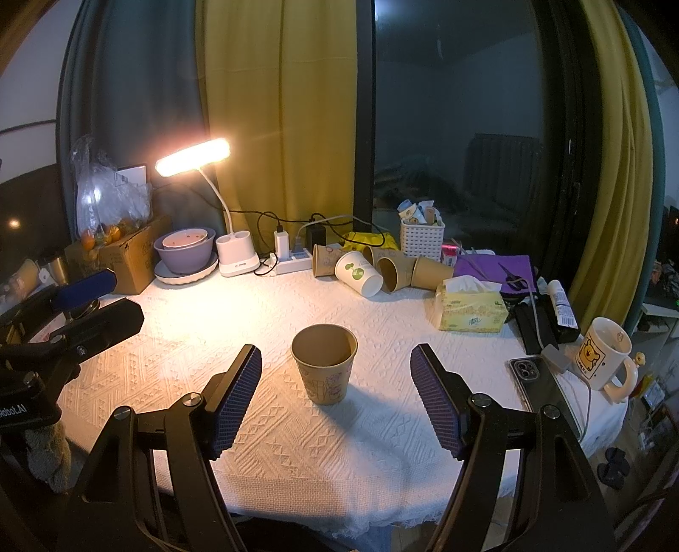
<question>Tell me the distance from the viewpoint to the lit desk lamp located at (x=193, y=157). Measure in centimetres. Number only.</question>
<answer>38.8</answer>
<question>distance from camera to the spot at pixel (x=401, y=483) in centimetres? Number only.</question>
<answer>19.6</answer>
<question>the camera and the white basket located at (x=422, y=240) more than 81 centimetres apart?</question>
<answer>no</answer>
